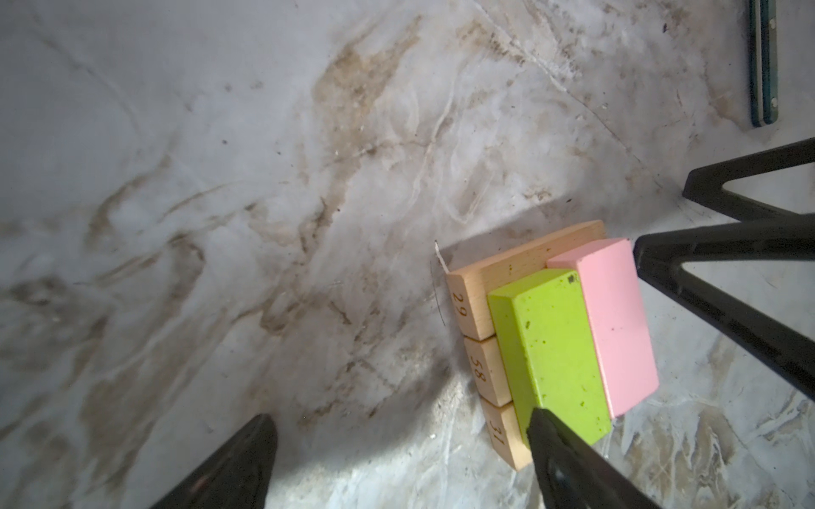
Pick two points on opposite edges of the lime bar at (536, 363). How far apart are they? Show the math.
Real size ≈ 3.3 cm
Endpoints: (505, 371), (594, 351)
Size in pixels = √((594 - 505)² + (371 - 351)²) = 91 px
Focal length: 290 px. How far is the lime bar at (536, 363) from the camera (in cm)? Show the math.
Distance from the camera = focal length · real size / size in pixels = 290 · 3.3 / 91 = 10.5 cm
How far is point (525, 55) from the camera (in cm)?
13.2
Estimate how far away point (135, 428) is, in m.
0.086
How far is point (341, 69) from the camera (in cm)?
10.6
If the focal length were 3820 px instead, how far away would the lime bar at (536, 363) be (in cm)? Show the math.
Distance from the camera = focal length · real size / size in pixels = 3820 · 3.3 / 91 = 138.5 cm
